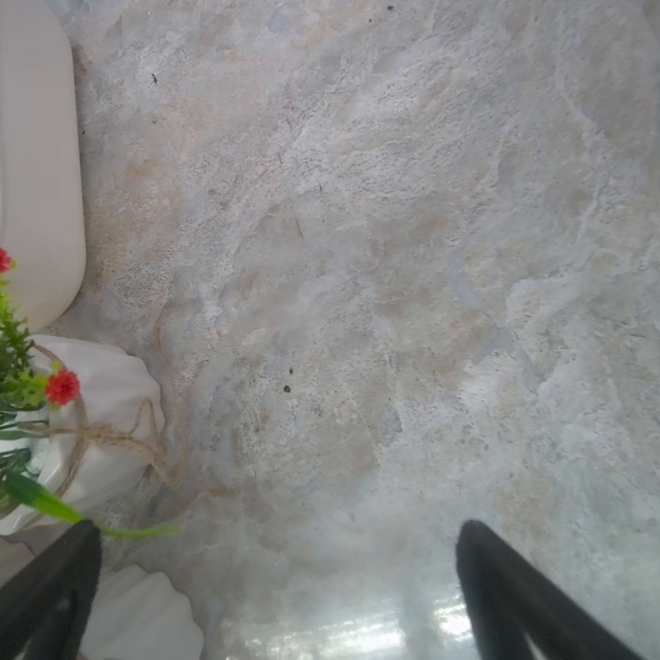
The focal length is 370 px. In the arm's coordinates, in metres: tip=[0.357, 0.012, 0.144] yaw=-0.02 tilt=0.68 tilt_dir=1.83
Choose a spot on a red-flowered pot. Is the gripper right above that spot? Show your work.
Red-flowered pot: at (105, 411)
Where the gripper would land: (337, 463)
Gap right in the image ~ -0.114 m
Gap up in the image ~ 0.029 m
Image right, in the arm's axes = (cos(yaw), sin(yaw)) = (cos(-0.02), sin(-0.02)) = (1.000, -0.020)
Image up, in the arm's axes = (-sin(yaw), cos(yaw)) = (0.020, 1.000)
Move = gap right * image right + gap up * image up = -0.114 * (1.000, -0.020) + 0.029 * (0.020, 1.000) = (-0.113, 0.031) m
Target = tip + move = (0.357, 0.012) + (-0.113, 0.031) = (0.244, 0.043) m
Length of the move = sqrt((-0.113)**2 + 0.031**2) = 0.117 m
Lined up (within 0.02 m)? 0.117 >= 0.02, so no
